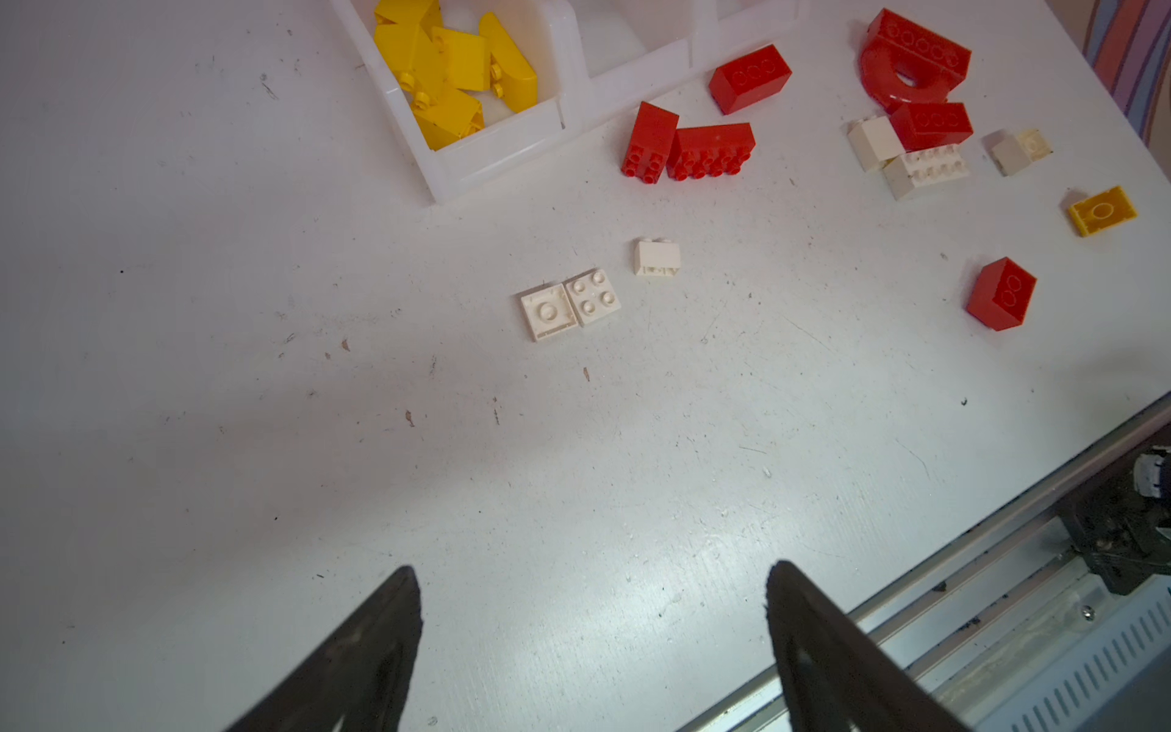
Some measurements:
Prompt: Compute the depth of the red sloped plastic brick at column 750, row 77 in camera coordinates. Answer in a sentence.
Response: The z-distance from the camera to the red sloped plastic brick at column 750, row 77 is 14.0 inches.

